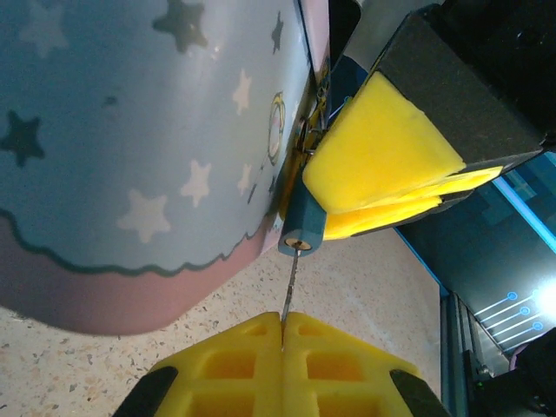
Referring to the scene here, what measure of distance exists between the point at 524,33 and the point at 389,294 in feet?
1.33

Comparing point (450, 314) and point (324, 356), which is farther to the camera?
point (450, 314)

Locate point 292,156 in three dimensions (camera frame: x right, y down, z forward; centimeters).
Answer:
(0.4, -1.6, 10.4)

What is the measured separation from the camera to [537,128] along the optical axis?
0.358ft

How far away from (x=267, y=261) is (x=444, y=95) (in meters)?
0.23

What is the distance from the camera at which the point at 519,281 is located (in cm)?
67.0

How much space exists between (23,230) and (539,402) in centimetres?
52.9

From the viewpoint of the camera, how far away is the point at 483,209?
680mm

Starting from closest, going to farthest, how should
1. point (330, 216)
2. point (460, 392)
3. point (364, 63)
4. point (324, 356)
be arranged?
point (324, 356)
point (330, 216)
point (364, 63)
point (460, 392)

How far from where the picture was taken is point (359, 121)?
0.09 meters

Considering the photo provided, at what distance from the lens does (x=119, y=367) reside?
6.40 inches

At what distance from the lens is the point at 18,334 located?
143mm

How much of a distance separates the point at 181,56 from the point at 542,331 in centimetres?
86.6

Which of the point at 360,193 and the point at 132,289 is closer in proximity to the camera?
the point at 132,289

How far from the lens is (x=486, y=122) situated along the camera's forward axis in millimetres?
98

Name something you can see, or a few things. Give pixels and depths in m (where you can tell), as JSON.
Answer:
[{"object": "thin metal key", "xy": [289, 287]}, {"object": "blue-grey padlock", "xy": [301, 221], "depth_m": 0.095}, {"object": "glossy star-printed tin", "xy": [130, 130], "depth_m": 0.038}]

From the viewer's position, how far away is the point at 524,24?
0.10 metres

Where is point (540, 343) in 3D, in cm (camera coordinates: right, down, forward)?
(31.5, 16.2, 40.1)
